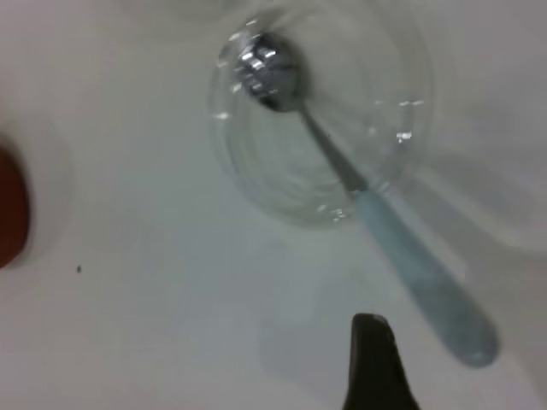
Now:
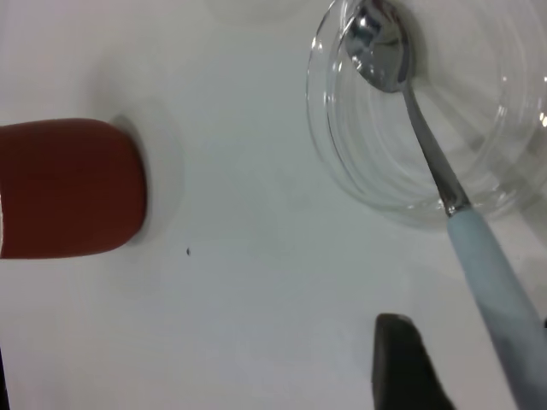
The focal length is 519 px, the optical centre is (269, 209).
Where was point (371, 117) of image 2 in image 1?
[267, 133]
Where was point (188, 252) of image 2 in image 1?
[78, 270]
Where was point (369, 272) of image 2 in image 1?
[269, 270]
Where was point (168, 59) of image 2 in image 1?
[57, 76]
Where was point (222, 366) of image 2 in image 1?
[119, 381]
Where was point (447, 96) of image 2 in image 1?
[332, 115]
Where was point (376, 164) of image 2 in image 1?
[273, 173]
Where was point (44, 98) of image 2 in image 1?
out of view
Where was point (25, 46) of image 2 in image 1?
out of view
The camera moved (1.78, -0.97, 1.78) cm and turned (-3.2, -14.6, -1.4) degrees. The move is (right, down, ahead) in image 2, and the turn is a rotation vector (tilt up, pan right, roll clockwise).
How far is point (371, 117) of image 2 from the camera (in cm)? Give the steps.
In image 1: (267, 133)
Lens distortion: small
Without the rotation = (267, 133) rotated by (3.2, 14.6, 1.4) degrees = (405, 102)
Parallax in x = 405 - 371 = 34 px
Pixels from centre = 405 - 269 = 136 px
Depth = (focal length * move right - pixels from centre * move ahead) / parallax = (519 * 1.78 - 136 * 1.78) / 34 = (923.82 - 242.08) / 34 = 681.74 / 34 = 20.1 cm
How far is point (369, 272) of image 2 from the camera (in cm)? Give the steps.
In image 1: (269, 270)
Lens distortion: small
Without the rotation = (269, 270) rotated by (3.2, 14.6, 1.4) degrees = (403, 244)
Parallax in x = 403 - 369 = 34 px
Pixels from centre = 403 - 269 = 134 px
Depth = (focal length * move right - pixels from centre * move ahead) / parallax = (519 * 1.78 - 134 * 1.78) / 34 = (923.82 - 238.52) / 34 = 685.3 / 34 = 20.2 cm
